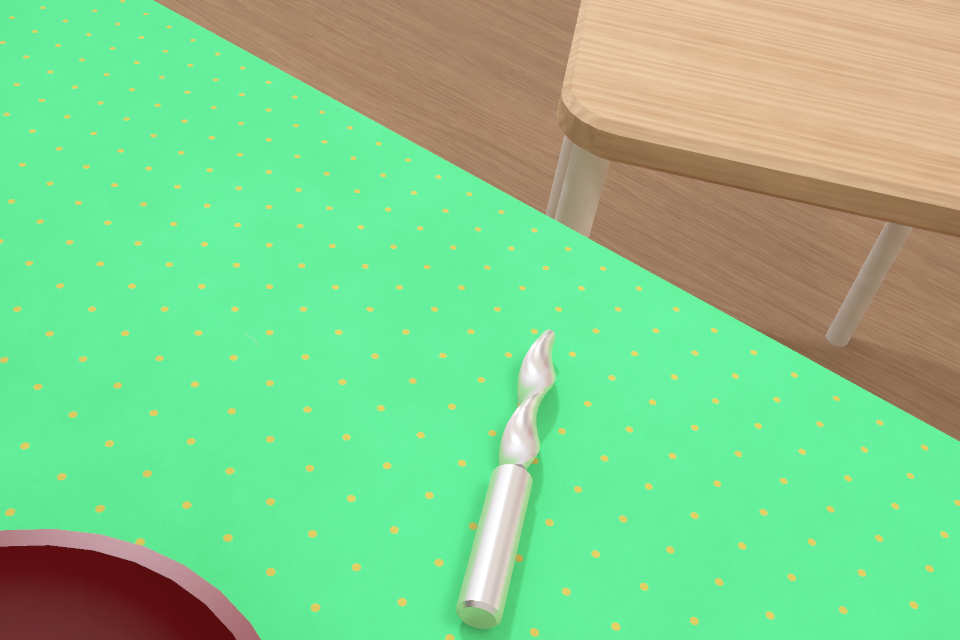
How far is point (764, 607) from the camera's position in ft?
0.622

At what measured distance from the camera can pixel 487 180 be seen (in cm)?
138.1

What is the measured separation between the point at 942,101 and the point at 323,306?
2.157 ft

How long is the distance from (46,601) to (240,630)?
3.4 cm

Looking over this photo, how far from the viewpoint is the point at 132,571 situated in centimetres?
15.3

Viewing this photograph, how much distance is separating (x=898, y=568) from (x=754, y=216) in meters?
1.266

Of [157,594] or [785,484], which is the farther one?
[785,484]

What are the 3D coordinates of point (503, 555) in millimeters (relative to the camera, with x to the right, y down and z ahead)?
(4, 43, 180)

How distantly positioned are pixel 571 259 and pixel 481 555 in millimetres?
102

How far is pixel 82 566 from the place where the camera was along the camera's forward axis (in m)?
0.154

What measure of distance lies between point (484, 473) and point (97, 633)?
8.0 centimetres

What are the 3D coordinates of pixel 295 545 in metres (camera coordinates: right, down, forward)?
(-0.035, 0.042, 0.184)

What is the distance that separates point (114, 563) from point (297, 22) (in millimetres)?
1590

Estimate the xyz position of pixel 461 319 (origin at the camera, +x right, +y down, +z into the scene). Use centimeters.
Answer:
(-0.4, 0.0, 23.6)

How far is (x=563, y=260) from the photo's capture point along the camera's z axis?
0.258 meters

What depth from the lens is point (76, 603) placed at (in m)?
0.156

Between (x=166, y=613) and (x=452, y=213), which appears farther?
(x=452, y=213)

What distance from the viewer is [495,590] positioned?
0.573 feet

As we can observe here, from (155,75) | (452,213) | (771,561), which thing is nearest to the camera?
(771,561)

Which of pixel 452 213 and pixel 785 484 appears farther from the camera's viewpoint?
pixel 452 213

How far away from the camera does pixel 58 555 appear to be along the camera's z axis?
0.153 meters

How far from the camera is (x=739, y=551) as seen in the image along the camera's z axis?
0.198 meters

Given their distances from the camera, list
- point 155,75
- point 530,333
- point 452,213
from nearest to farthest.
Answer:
1. point 530,333
2. point 452,213
3. point 155,75
